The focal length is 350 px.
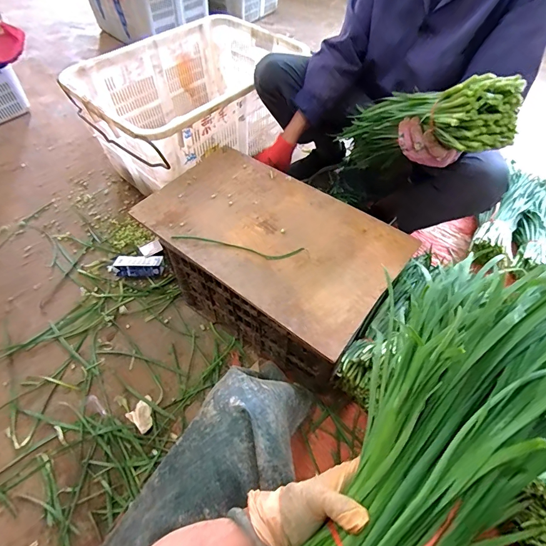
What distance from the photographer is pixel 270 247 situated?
2.402 feet

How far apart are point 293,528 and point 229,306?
0.516m

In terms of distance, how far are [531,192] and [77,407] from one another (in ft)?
4.876

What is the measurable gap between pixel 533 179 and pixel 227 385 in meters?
1.324

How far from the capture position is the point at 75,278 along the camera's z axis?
103.4 centimetres

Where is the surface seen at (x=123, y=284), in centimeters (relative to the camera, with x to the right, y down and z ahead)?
(-43.6, 3.3, 101.8)

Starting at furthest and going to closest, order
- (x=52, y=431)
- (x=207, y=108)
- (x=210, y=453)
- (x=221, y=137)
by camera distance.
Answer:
1. (x=221, y=137)
2. (x=207, y=108)
3. (x=52, y=431)
4. (x=210, y=453)

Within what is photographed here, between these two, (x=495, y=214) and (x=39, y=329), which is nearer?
(x=39, y=329)

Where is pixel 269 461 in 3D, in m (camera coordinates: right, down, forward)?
(-0.004, 0.213, 0.405)

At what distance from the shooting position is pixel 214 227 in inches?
30.13

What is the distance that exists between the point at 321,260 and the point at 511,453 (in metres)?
0.488

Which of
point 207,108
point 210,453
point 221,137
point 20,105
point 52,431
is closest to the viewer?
point 210,453

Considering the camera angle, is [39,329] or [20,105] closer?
[39,329]

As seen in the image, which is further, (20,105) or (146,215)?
(20,105)

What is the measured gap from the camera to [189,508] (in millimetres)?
374

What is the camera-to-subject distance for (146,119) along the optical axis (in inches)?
50.43

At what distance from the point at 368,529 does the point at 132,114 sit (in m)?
1.355

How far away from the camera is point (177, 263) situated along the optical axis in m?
0.815

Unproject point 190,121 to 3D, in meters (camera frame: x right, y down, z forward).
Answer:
(-0.216, -0.399, 0.895)

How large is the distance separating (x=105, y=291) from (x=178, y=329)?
25.2cm

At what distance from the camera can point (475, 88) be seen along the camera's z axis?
0.491 metres

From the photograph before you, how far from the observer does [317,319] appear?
2.110 ft

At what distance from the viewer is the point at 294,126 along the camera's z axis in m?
0.926
